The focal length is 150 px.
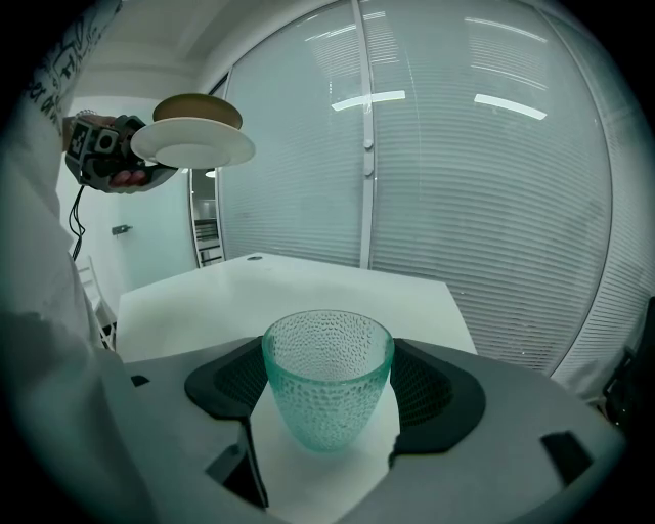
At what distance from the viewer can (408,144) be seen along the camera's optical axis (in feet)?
1.339

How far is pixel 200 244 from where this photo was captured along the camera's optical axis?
1842mm

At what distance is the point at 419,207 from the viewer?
448mm

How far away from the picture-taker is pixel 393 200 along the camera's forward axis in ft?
1.583

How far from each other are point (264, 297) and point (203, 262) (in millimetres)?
2349

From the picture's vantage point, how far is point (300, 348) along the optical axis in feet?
0.330

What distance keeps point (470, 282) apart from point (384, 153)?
0.533 meters

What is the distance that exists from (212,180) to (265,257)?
333.9 cm

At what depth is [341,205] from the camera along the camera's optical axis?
584mm

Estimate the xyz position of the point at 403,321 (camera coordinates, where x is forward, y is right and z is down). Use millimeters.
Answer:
(240, 129, 106)

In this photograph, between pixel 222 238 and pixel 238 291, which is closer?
pixel 238 291

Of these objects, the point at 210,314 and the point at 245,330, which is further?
the point at 210,314

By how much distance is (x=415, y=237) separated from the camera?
47.8cm

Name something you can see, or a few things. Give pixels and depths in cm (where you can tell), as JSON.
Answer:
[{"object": "cup", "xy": [328, 374], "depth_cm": 10.5}, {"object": "table", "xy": [298, 292], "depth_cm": 35.1}, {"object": "plate", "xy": [195, 144]}]

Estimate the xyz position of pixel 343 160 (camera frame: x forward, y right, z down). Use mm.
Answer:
(532, 57, -386)

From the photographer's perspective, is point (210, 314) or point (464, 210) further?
point (464, 210)

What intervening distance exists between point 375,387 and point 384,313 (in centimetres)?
22.4

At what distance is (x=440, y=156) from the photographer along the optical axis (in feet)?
1.214
